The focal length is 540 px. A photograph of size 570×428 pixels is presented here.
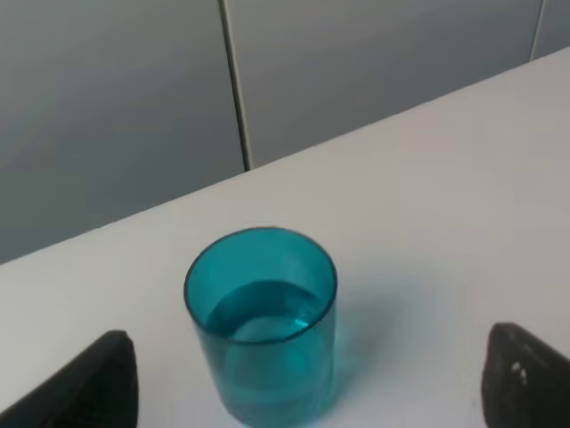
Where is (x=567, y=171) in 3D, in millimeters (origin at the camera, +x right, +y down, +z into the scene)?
(227, -31, 437)

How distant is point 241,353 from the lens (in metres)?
0.235

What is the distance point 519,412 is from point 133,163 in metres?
0.489

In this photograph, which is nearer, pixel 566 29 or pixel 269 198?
pixel 269 198

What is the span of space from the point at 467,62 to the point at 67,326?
51.8cm

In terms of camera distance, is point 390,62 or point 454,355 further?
point 390,62

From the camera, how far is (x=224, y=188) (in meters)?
0.440

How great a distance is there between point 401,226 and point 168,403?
203 millimetres

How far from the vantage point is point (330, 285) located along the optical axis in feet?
0.856

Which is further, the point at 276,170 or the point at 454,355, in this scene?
the point at 276,170

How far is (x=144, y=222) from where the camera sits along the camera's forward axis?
41.5 cm

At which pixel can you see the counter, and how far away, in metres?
(427, 224), 0.401 metres

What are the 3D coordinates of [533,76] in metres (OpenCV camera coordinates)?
(0.249, -0.134, 0.546)

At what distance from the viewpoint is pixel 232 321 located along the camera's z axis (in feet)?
1.011

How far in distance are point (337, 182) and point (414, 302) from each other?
12.9 cm

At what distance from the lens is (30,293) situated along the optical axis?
0.368 meters

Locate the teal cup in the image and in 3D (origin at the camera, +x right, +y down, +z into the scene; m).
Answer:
(260, 331), at (-0.014, 0.071, 0.318)

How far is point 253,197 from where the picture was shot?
43.0cm

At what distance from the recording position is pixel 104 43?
0.453 metres
